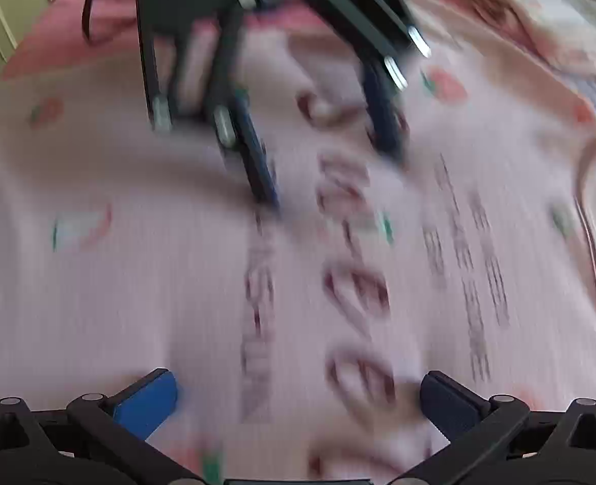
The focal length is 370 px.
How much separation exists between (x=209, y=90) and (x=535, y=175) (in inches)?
7.19

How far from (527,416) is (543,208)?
15.1 cm

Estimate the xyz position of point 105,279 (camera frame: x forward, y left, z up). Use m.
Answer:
(0.152, 0.085, -0.014)

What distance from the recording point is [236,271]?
0.157 metres

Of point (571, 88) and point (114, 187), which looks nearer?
point (114, 187)

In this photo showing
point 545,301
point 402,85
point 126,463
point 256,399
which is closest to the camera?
point 126,463

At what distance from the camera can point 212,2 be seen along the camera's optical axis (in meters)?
0.145

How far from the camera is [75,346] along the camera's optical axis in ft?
0.451

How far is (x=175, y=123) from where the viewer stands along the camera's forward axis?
0.160 metres

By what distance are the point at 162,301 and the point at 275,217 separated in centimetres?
6.1

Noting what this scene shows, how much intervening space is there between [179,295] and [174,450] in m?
0.063

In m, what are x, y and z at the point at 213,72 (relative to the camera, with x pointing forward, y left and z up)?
(0.153, 0.037, 0.075)

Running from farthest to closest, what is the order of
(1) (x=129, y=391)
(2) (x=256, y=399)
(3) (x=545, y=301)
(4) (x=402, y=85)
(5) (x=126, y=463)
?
(4) (x=402, y=85) → (3) (x=545, y=301) → (2) (x=256, y=399) → (1) (x=129, y=391) → (5) (x=126, y=463)

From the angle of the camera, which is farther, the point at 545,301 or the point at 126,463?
the point at 545,301

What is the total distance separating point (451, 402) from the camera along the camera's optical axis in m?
0.101

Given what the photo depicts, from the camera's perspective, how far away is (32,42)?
0.256 metres

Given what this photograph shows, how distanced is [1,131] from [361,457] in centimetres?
29.0

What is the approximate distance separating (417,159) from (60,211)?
186 mm

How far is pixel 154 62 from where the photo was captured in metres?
0.141

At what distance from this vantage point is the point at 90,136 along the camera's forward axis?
191 millimetres

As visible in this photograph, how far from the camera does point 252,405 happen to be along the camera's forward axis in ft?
0.436

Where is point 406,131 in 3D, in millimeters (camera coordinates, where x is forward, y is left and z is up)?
(198, -59, 62)

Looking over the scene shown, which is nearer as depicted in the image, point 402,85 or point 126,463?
point 126,463
